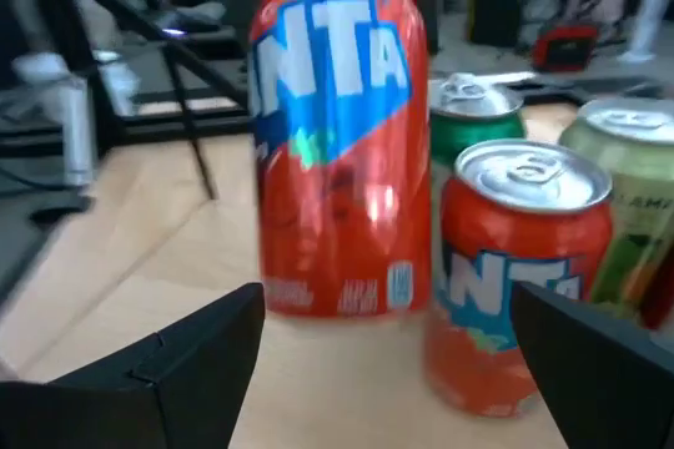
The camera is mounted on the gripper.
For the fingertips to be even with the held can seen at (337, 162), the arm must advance 0.04 metres.
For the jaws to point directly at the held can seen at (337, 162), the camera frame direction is up.
